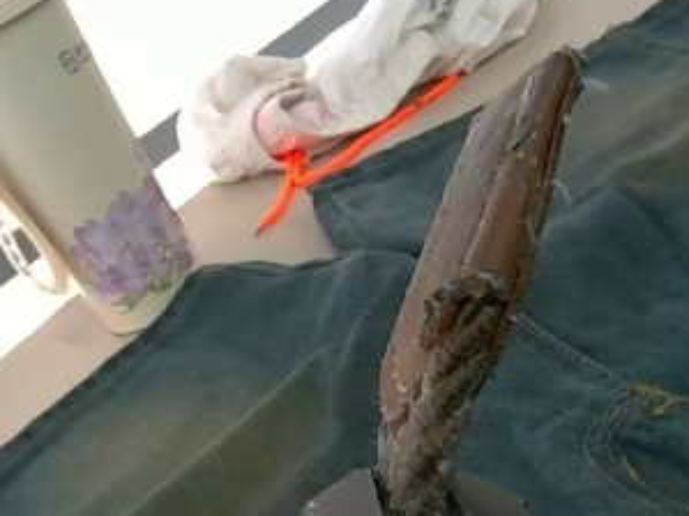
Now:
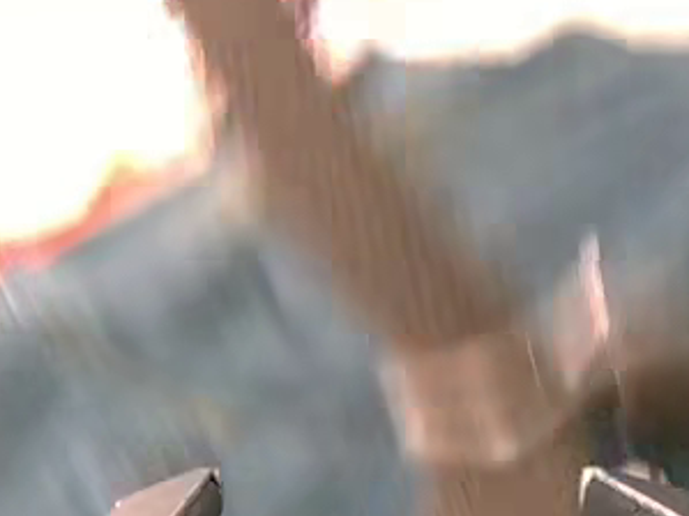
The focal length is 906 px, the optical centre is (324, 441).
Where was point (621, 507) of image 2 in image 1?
on the gripper
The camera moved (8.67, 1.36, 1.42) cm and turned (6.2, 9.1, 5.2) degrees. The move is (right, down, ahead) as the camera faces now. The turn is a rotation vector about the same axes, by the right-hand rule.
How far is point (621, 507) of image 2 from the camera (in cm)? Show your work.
Same point in image 1: it moves with the camera, so can't triangulate
Depth ≈ 9.1 cm
